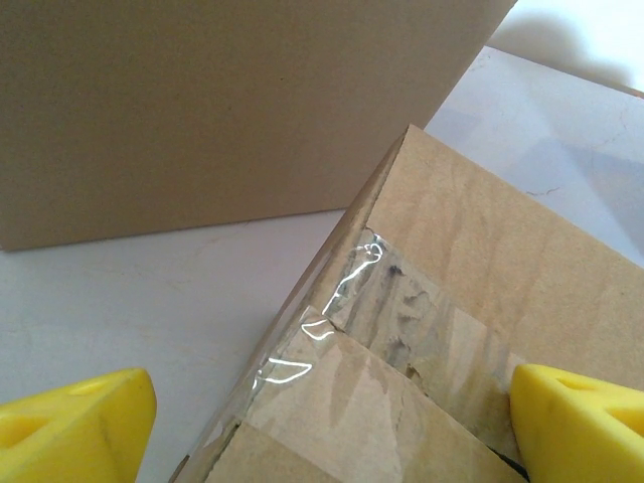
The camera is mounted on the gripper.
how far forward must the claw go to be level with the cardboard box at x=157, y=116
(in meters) ~0.090m
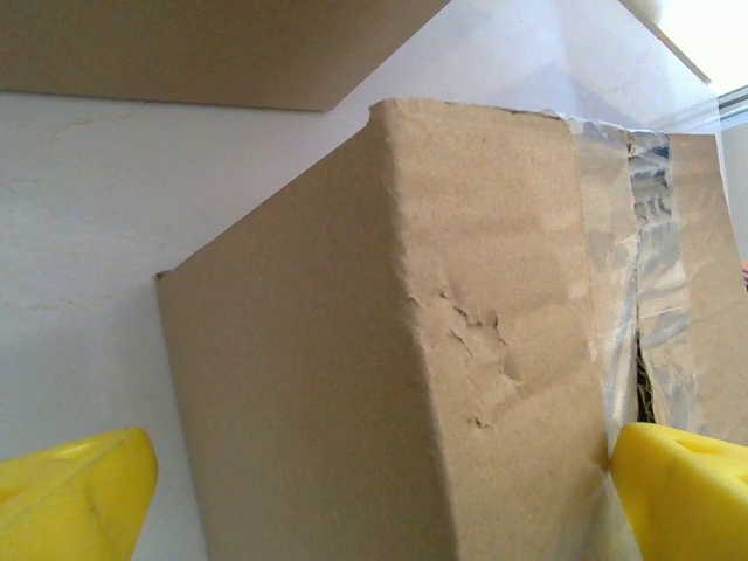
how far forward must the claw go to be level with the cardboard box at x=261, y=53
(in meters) ~0.131m
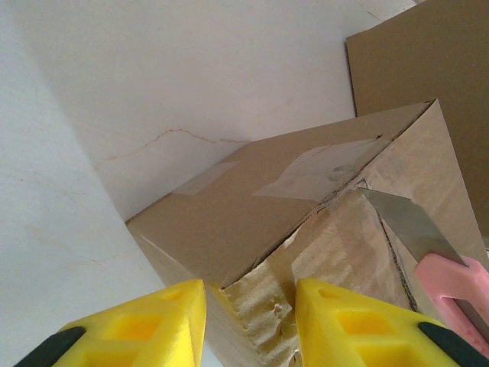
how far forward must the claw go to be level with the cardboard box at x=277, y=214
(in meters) ~0.025m
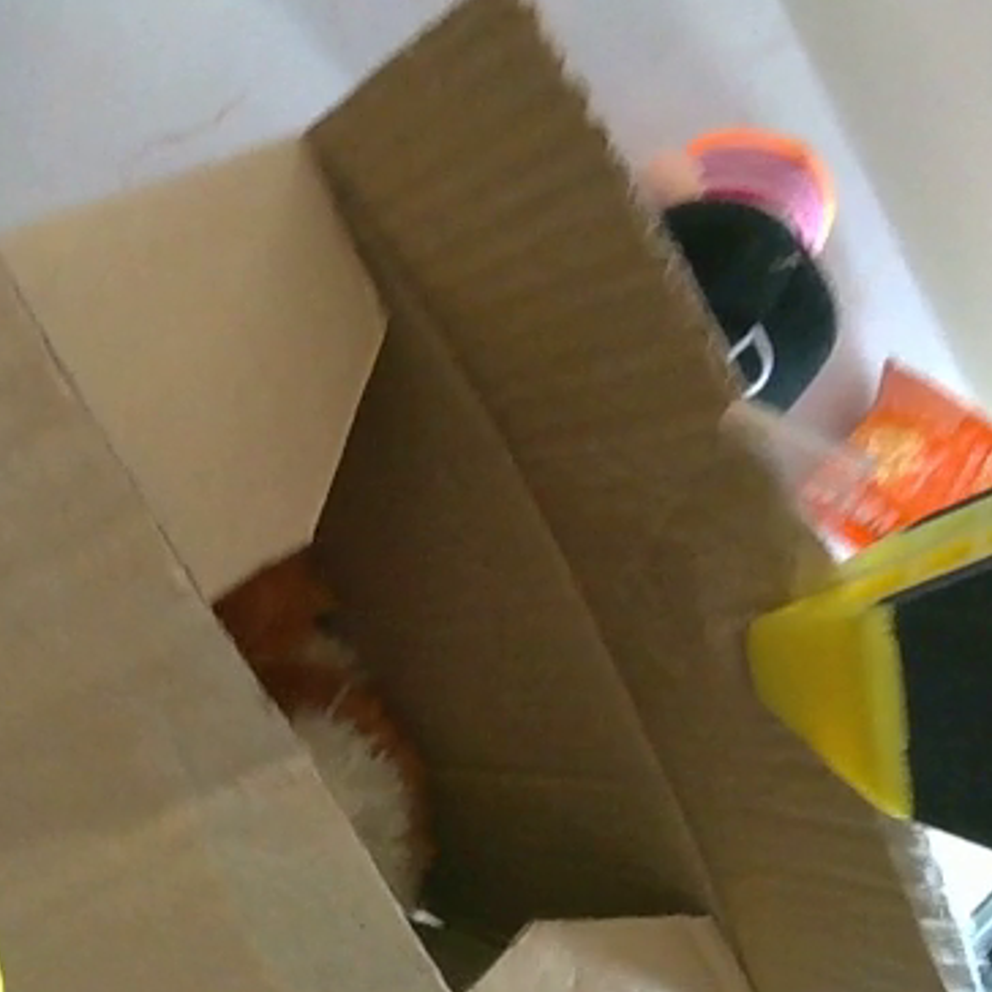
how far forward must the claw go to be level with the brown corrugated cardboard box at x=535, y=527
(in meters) ~0.133m
